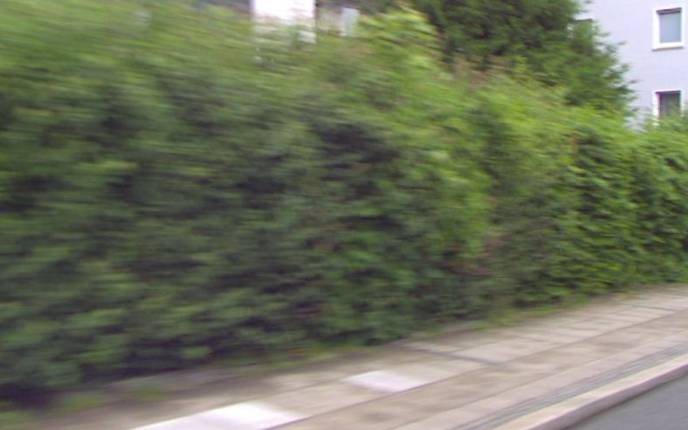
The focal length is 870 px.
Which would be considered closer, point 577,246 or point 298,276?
point 298,276

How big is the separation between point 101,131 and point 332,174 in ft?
8.34

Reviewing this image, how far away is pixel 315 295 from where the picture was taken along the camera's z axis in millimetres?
7484

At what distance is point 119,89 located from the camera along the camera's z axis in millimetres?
5271

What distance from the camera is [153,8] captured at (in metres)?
5.91

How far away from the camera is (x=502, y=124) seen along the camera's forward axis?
9.43m

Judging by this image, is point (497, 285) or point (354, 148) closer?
point (354, 148)

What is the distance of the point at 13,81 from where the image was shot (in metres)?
4.75

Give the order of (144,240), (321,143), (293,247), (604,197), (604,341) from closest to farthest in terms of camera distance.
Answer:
1. (144,240)
2. (293,247)
3. (321,143)
4. (604,341)
5. (604,197)

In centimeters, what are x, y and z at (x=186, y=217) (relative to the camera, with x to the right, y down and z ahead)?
(-114, 2, 616)

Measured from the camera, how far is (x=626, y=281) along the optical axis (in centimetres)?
1399

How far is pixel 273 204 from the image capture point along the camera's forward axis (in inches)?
267

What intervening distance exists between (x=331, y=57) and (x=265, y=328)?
91.3 inches

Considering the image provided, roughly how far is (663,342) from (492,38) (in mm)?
10401

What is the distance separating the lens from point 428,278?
28.7 feet

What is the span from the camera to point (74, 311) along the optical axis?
5456mm

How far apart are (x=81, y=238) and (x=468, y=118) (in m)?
4.81

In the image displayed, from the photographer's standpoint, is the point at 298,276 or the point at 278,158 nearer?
the point at 278,158

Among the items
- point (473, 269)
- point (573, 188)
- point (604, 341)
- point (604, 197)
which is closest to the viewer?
point (604, 341)

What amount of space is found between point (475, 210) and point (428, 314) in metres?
1.23

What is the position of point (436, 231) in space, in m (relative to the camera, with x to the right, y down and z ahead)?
(0.84, 0.15, 8.32)

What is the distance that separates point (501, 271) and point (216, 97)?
5.10m

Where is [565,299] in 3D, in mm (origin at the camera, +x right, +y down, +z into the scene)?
(2772, 1025, 11661)
